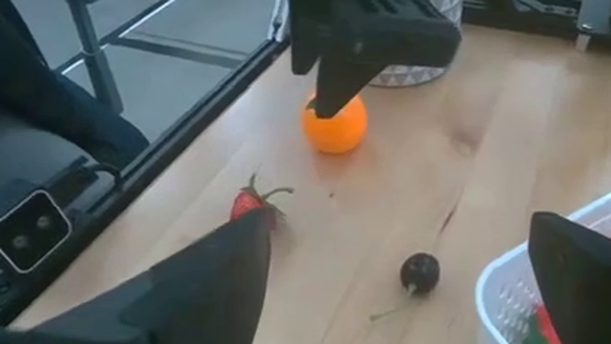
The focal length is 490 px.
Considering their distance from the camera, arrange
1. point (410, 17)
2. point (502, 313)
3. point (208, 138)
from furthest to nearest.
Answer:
point (208, 138) > point (502, 313) > point (410, 17)

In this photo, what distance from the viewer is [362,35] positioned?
0.200 m

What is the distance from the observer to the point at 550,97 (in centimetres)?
42.3

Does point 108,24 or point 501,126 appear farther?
point 108,24

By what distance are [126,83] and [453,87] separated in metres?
2.077

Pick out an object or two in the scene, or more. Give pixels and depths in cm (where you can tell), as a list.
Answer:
- dark cherry [420,274]: 29.0 cm
- orange fruit [333,124]
- strawberry [248,201]
- wooden bench [537,151]: 37.7 cm

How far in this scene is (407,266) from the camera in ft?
0.969

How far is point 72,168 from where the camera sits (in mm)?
370

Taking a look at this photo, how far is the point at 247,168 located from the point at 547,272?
32.9 centimetres

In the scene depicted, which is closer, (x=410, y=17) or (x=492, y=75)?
(x=410, y=17)

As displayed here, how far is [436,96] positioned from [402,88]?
0.035m

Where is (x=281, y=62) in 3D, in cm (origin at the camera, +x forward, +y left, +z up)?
(52.7, 2.4, 12.0)

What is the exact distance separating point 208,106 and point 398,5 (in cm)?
29.0

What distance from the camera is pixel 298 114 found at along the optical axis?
455 mm

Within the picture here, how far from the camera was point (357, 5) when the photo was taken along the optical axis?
21.4 cm

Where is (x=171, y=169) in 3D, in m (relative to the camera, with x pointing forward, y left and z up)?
(0.420, 0.111, 0.002)

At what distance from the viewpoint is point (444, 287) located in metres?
0.301

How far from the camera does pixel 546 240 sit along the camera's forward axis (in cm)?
9.6
